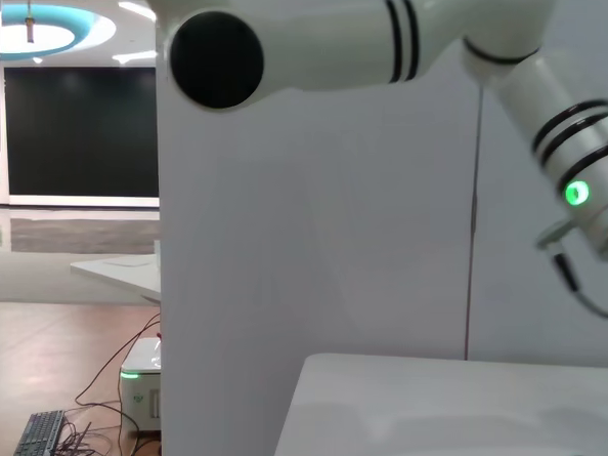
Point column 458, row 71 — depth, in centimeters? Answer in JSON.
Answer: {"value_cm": 69.6}
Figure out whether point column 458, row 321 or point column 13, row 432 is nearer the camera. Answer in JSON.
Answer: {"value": "point column 458, row 321"}
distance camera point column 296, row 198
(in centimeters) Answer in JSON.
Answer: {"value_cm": 73.3}
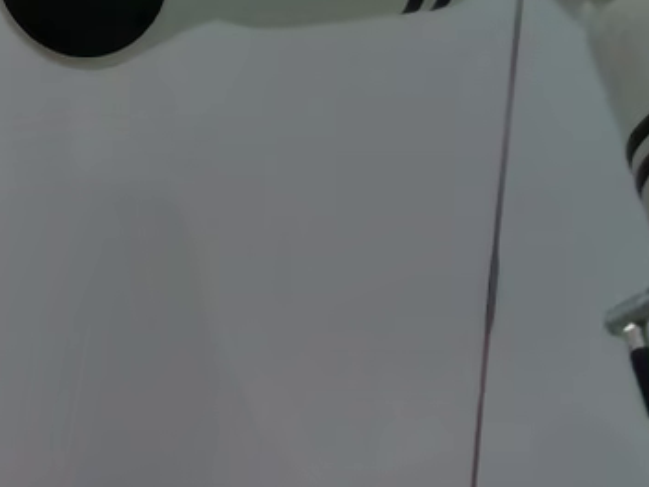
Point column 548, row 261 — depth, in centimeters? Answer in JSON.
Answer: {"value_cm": 73.9}
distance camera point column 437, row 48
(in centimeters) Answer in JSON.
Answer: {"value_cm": 72.5}
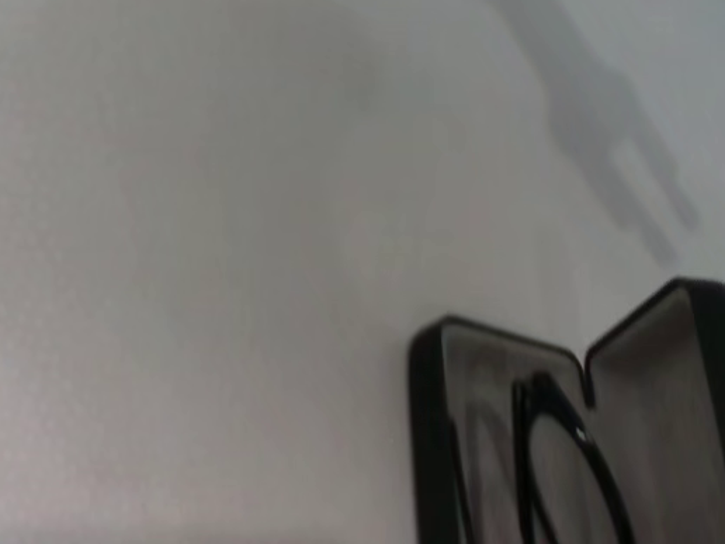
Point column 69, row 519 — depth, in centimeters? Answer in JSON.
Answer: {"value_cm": 17.0}
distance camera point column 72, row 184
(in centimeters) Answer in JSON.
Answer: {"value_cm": 19.2}
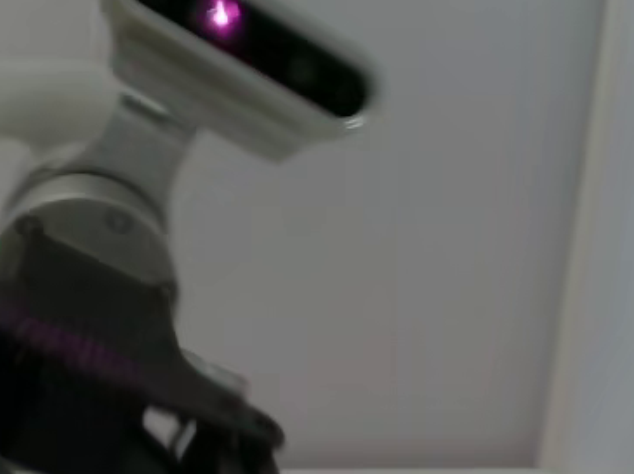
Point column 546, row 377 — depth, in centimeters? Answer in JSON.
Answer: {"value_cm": 85.1}
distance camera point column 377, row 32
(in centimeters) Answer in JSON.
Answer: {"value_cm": 76.3}
